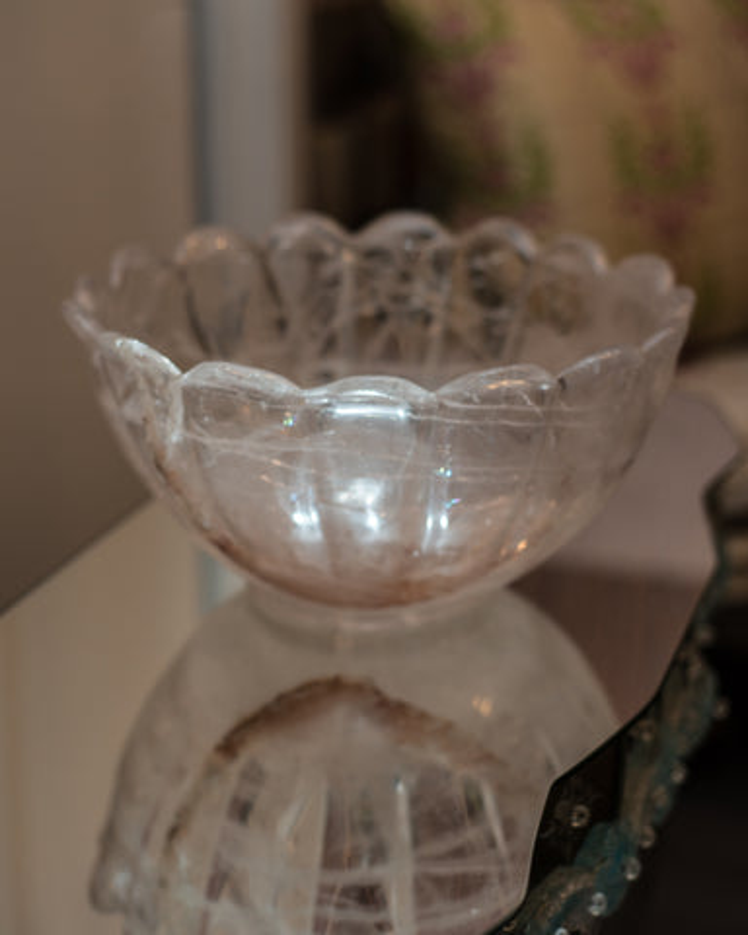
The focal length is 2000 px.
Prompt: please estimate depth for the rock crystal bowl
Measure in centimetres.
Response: 41.9

